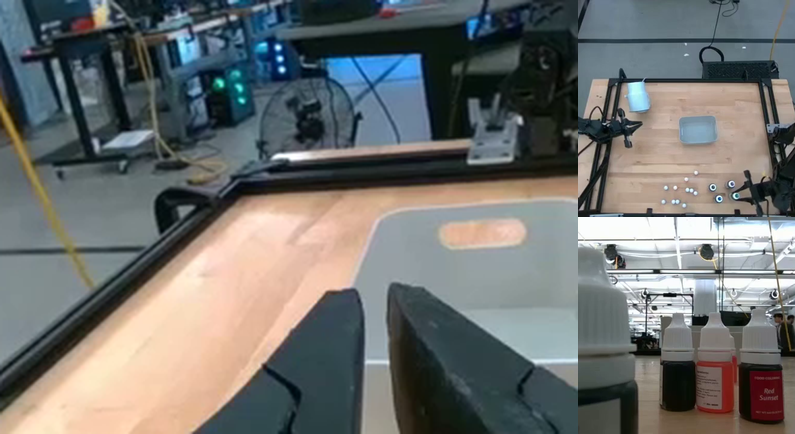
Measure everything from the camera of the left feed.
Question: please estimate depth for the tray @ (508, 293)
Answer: roughly 46.0 cm

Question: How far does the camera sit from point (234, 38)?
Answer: roughly 520.8 cm

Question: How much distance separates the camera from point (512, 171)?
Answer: roughly 72.6 cm

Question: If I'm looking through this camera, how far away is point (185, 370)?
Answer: roughly 49.0 cm

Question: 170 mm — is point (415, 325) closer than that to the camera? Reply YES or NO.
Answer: YES

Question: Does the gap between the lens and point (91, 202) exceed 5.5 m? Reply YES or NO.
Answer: NO

